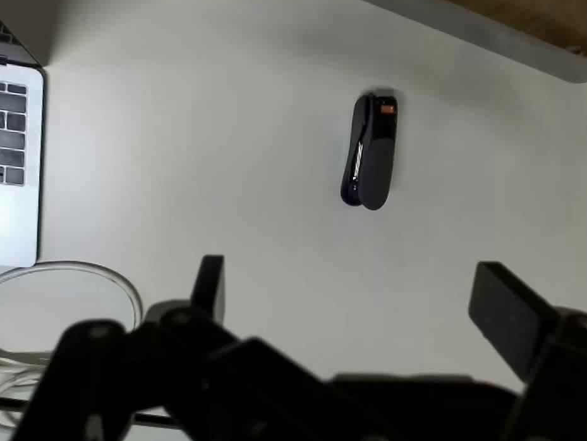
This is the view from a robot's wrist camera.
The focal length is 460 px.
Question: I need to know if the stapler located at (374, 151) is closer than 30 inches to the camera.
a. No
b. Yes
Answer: b.

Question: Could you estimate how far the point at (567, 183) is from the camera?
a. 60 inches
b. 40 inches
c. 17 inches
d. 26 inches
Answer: d.

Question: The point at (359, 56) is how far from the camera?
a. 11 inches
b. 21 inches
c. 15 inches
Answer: b.

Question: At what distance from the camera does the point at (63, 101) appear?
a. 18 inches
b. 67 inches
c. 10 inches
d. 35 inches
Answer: a.

